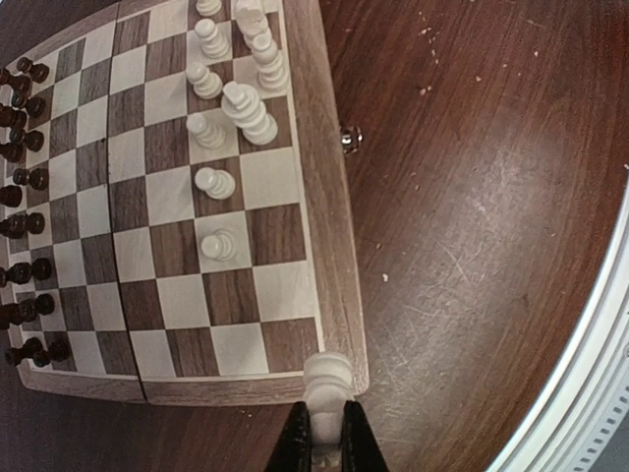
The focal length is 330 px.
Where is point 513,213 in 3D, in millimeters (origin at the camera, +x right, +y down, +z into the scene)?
(125, -21, 194)

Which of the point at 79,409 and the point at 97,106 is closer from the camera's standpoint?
the point at 97,106

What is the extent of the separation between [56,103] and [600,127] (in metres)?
0.417

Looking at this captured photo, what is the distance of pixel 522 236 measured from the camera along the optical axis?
0.637ft

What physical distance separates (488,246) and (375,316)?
0.086m

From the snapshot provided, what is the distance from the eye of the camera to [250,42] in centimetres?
16.2

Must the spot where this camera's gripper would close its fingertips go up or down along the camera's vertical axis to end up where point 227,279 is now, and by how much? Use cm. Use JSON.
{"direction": "up", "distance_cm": 3.5}

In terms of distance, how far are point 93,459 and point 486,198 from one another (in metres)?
0.392

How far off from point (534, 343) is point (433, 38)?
0.739 ft

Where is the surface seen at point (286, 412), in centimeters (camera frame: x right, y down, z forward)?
(-2.5, 11.2, 20.3)

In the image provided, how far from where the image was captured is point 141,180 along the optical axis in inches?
6.82

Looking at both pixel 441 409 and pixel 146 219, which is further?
pixel 441 409

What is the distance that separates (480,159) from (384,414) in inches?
7.07

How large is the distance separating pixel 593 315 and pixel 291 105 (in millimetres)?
262

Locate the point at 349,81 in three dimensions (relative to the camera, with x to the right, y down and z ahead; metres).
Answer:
(0.016, -0.105, 0.193)

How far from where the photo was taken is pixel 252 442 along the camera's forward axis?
20.5 cm

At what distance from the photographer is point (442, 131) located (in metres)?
0.193

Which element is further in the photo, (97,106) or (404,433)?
(404,433)

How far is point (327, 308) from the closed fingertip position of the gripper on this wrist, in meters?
0.084

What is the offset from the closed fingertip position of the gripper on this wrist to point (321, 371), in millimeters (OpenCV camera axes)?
(-2, -13, 9)

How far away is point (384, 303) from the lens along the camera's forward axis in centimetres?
19.8

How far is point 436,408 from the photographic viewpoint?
0.200 meters

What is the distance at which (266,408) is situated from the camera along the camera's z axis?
0.203 m

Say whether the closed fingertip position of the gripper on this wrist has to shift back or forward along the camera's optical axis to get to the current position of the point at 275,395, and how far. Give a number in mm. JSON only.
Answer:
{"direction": "forward", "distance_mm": 84}

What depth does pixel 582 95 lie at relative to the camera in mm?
188
